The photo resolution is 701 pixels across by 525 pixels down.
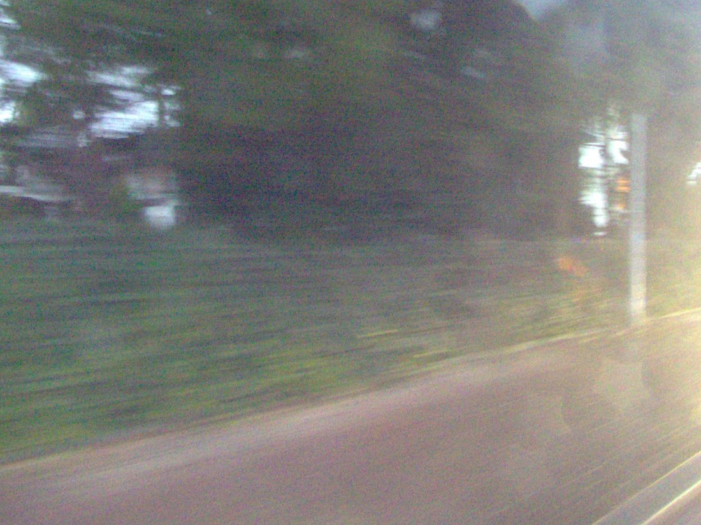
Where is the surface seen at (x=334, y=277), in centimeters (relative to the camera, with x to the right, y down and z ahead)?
(-13, 12, 508)

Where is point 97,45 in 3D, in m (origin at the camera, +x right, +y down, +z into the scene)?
(-1.23, -1.02, 2.97)

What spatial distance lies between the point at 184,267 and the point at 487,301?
11.8 feet

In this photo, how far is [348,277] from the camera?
5.27 m

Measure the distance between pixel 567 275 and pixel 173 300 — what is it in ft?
17.8

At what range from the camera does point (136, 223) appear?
12.7ft

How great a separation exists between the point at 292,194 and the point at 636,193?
8162 mm

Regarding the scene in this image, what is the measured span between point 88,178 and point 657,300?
27.5ft

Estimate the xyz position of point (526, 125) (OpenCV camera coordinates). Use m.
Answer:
(1.63, -1.24, 5.98)

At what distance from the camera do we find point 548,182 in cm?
740

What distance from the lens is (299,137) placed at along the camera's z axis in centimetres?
537

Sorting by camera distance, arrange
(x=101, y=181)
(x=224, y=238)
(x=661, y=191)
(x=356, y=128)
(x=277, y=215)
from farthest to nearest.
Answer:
(x=661, y=191), (x=101, y=181), (x=356, y=128), (x=277, y=215), (x=224, y=238)

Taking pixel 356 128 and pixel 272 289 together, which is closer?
pixel 272 289

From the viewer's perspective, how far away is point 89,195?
22.3 feet

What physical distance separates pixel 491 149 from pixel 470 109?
1.46 feet

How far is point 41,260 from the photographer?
3.46 meters

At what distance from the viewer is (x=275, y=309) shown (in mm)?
4787

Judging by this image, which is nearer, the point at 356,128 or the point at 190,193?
the point at 190,193

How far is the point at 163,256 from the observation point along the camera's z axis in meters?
4.04

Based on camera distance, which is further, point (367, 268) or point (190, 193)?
point (367, 268)

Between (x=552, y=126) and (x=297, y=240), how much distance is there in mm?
3244

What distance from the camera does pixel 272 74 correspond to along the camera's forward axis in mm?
3641

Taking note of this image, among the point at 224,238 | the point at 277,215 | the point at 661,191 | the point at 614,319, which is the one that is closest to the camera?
the point at 224,238
